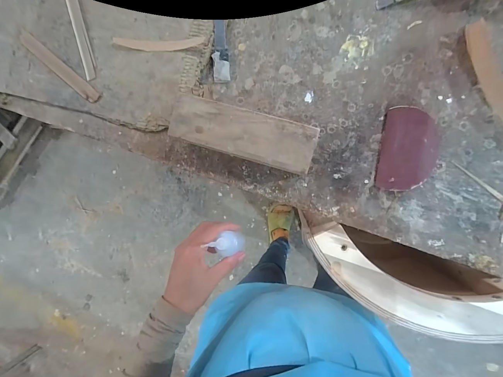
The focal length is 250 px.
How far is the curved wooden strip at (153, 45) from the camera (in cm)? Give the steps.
Edge pixels: (113, 43), (204, 43)
True size: about 15.5 cm
Apparent size = 204 - 113 = 91 px
Distance = focal length * true size / apparent size = 250 * 15.5 / 91 = 42.6 cm
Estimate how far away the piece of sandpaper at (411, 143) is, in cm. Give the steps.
Edge pixels: (406, 105), (406, 190)
True size: about 12.3 cm
Apparent size = 190 - 105 = 85 px
Distance = focal length * true size / apparent size = 250 * 12.3 / 85 = 36.2 cm
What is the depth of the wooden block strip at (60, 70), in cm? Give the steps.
Edge pixels: (21, 33), (97, 100)
True size: about 18.3 cm
Apparent size = sqrt((97 - 21)^2 + (100 - 33)^2) = 101 px
Distance = focal length * true size / apparent size = 250 * 18.3 / 101 = 45.3 cm
